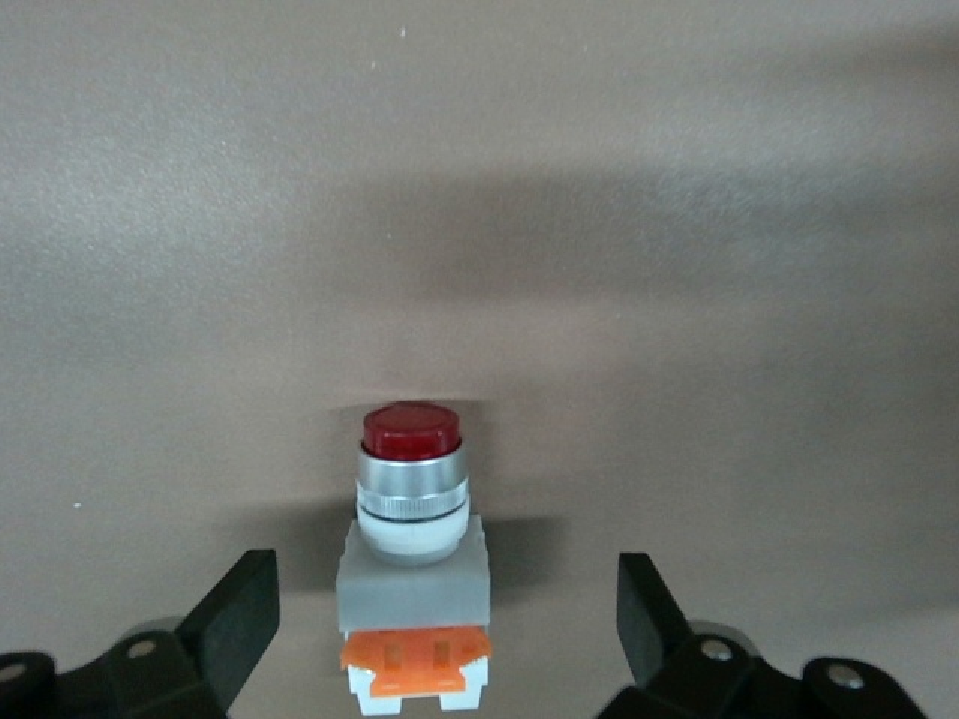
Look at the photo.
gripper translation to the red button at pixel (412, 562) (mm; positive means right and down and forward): (-7, -17, -24)
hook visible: false
